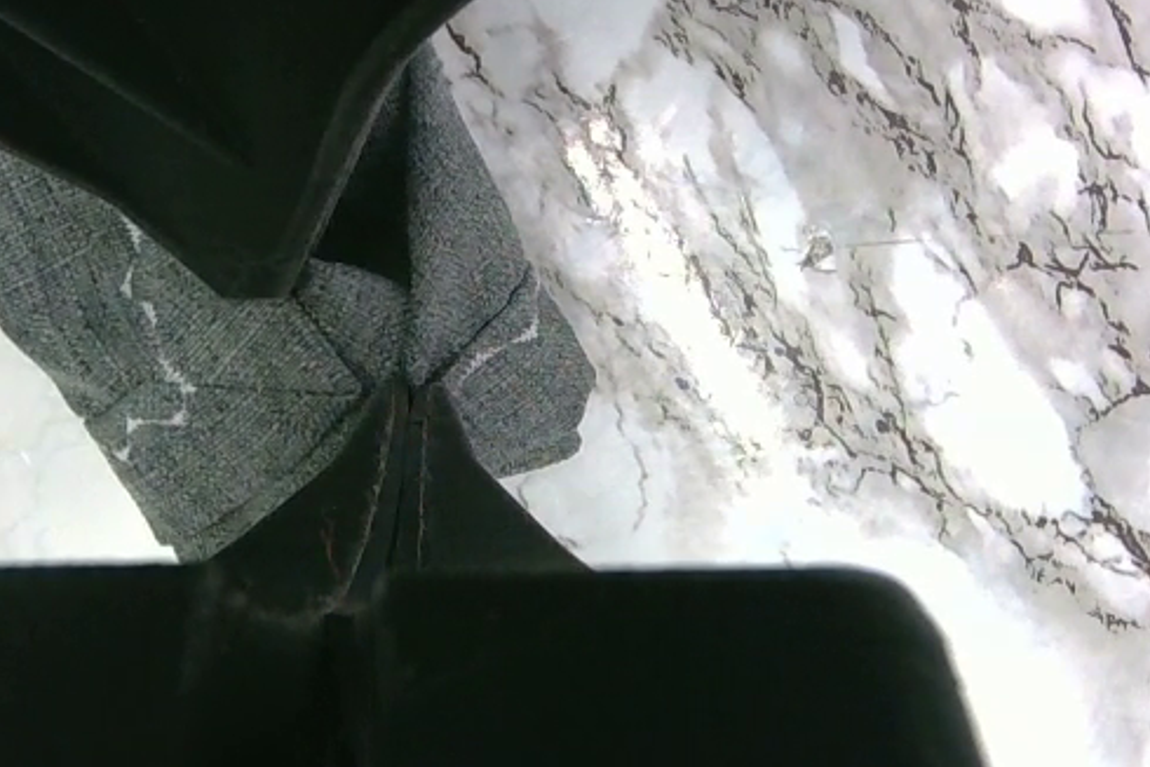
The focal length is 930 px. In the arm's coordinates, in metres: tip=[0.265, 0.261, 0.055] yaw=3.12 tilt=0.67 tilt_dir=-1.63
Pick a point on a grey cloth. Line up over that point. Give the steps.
Grey cloth: pixel (219, 399)
Where the gripper would land: (416, 343)
Gap right in the picture ≈ -0.033 m
Gap up in the picture ≈ 0.000 m
Picture right, in the arm's axes = (cos(yaw), sin(yaw)) = (cos(3.12), sin(3.12)) = (-1.000, 0.022)
Picture up, in the arm's axes = (-sin(yaw), cos(yaw)) = (-0.022, -1.000)
Move = gap right × picture right + gap up × picture up = -0.033 × (-1.000, 0.022) + 0.000 × (-0.022, -1.000) = (0.033, -0.001) m
Target = tip + move = (0.265, 0.261) + (0.033, -0.001) = (0.298, 0.260) m
Distance to move = √(0.033² + (-0.001)²) = 0.033 m
Lined up before moving (within 0.02 m)? 0.033 ≥ 0.02, so no
